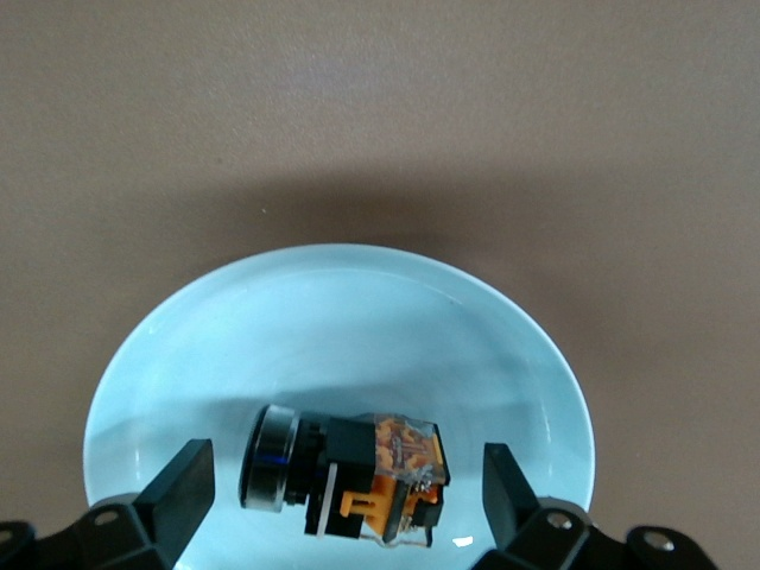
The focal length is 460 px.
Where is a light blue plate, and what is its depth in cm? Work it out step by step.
Pixel: (334, 329)
Opposite edges: (92, 407), (586, 407)
Size in the image = 586 - 92 = 494 px
True size: about 17.1 cm
Depth = focal length * true size / size in the image = 460 * 17.1 / 494 = 15.9 cm
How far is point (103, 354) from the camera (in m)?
0.170
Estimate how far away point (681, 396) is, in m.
0.184
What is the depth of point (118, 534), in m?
0.101
